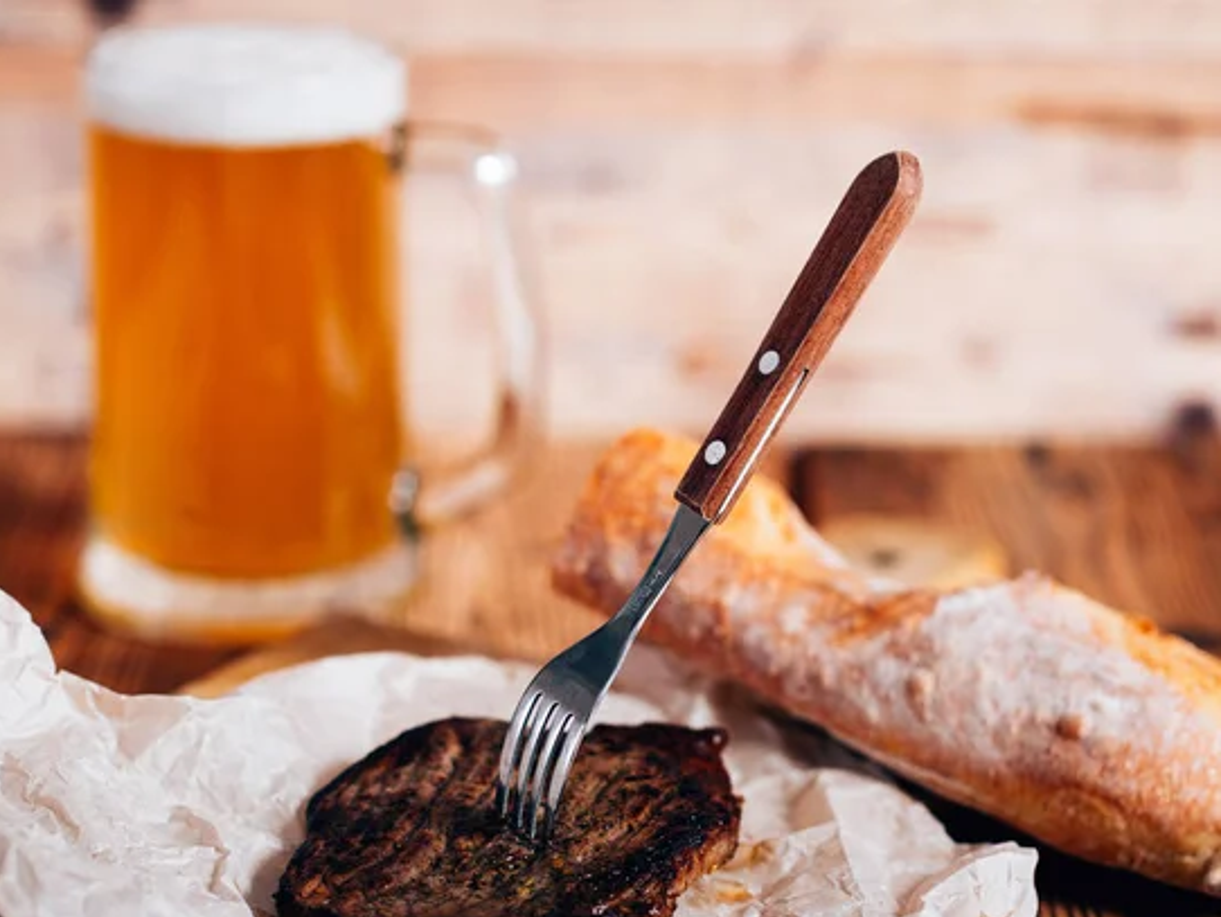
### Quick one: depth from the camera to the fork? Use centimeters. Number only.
68.9

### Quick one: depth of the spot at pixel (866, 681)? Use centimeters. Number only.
74.3

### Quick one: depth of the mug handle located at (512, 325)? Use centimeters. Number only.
91.8

